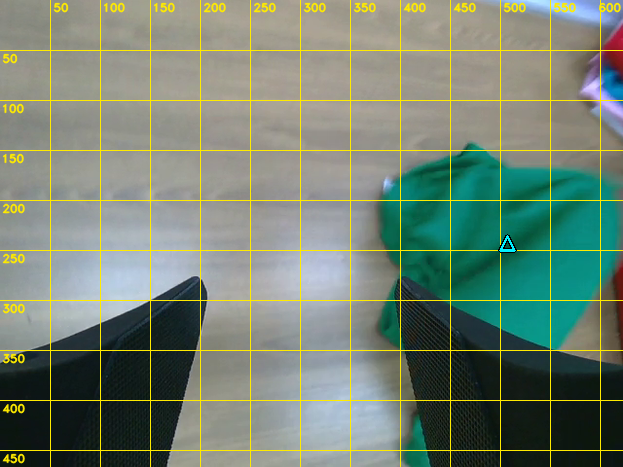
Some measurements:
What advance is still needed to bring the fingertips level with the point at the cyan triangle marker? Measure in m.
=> About 0.155 m.
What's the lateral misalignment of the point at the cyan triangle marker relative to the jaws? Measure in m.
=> Right: 0.198 m.
